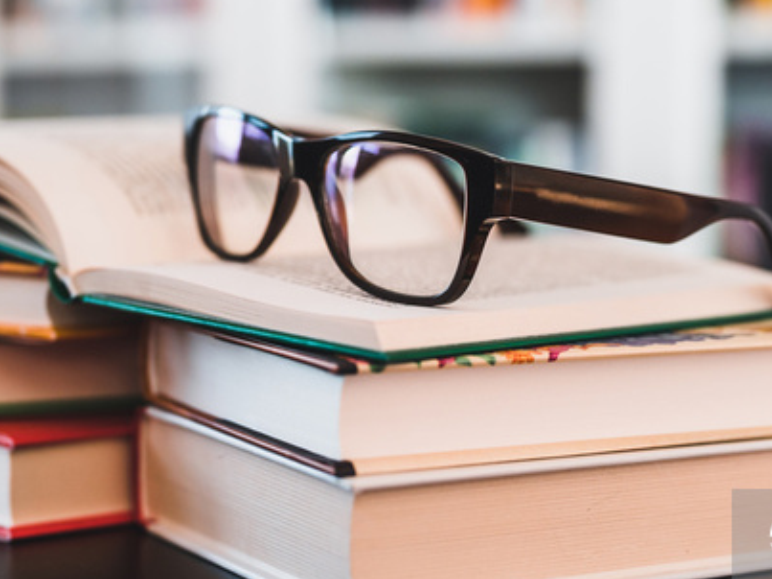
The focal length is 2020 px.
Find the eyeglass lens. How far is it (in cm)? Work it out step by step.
Position in the image: (397, 213)
Endpoints: (353, 142), (445, 290)
Size in the image = sqrt((445 - 353)^2 + (290 - 142)^2) = 174 px
Real size: about 5.6 cm
Depth = focal length * real size / size in the image = 2020 * 5.6 / 174 = 65.0 cm
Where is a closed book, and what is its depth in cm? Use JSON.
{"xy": [489, 518], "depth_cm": 50.2}
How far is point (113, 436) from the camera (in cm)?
58.0
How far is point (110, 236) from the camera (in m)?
0.581
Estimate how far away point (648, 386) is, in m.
0.522
